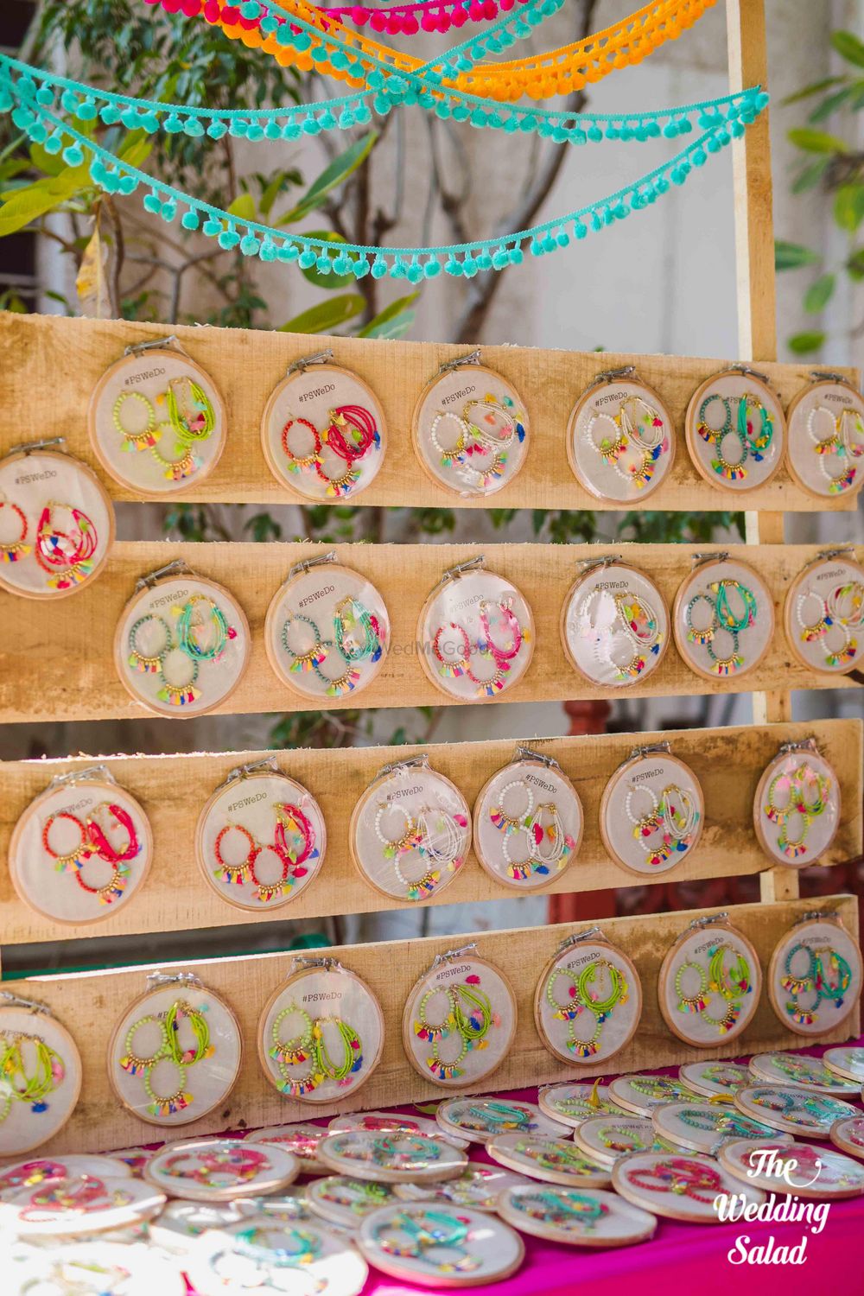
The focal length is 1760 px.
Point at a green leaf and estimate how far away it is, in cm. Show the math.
Location: (332, 178)
Edge pixels: (284, 225), (378, 132)
Apparent size = √((378 − 284)² + (225 − 132)²) = 132 px
Actual size ≈ 18.8 cm
Depth = focal length × actual size / apparent size = 1760 × 18.8 / 132 = 250.7 cm
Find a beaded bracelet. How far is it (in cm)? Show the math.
Location: (65, 546)
Edge pixels: (62, 503), (67, 588)
Apparent size = √((67 − 62)² + (588 − 503)²) = 85 px
Actual size ≈ 8.1 cm
Depth = focal length × actual size / apparent size = 1760 × 8.1 / 85 = 167.7 cm
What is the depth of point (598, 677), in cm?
188.7
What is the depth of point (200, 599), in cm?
170.9
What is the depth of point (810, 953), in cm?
202.1
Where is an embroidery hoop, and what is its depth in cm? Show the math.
Location: (431, 1274)
Edge pixels: (357, 1241), (524, 1251)
Apparent size = √((524 − 357)² + (1251 − 1241)²) = 167 px
Actual size ≈ 14.2 cm
Depth = focal length × actual size / apparent size = 1760 × 14.2 / 167 = 149.7 cm
